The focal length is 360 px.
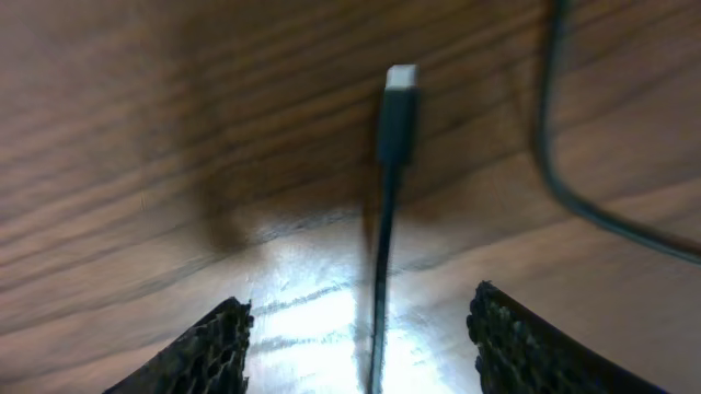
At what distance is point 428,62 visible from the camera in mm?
112

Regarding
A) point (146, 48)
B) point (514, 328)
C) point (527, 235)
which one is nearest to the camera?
point (514, 328)

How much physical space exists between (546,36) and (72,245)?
168 mm

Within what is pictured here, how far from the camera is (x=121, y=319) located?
12.2 cm

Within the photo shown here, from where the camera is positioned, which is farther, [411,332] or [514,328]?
[411,332]

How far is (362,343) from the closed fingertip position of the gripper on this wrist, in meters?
0.04

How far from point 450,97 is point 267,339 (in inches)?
4.13

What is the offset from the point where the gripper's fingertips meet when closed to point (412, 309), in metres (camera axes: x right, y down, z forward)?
(0.024, 0.007, 0.035)

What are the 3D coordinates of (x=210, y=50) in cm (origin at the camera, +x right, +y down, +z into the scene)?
(-4.1, -4.3, 10.6)

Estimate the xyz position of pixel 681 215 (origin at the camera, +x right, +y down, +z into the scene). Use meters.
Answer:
(0.123, 0.007, 0.129)

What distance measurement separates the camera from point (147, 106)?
0.354ft

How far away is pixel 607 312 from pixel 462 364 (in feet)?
0.20

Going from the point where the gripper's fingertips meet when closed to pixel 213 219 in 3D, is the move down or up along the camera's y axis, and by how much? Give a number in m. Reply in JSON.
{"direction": "up", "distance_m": 0.027}

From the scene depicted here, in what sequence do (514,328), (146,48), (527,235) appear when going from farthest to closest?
(527,235)
(146,48)
(514,328)

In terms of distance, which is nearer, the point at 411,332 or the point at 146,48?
the point at 146,48

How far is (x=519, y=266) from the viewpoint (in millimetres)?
129

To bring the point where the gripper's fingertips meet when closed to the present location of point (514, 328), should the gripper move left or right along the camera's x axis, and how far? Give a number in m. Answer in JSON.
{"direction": "right", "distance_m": 0.035}

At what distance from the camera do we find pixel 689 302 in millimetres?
137

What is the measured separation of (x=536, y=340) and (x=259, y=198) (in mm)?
86

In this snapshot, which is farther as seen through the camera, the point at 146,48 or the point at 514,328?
the point at 146,48

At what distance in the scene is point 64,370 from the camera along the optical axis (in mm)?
124

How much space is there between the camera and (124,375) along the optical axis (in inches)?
4.97

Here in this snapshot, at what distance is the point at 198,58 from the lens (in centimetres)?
10.6

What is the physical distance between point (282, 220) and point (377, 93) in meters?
0.05

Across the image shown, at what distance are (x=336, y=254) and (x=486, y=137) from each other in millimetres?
64

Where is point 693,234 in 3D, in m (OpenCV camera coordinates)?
(0.129, 0.015, 0.131)

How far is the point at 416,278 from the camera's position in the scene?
0.13 metres
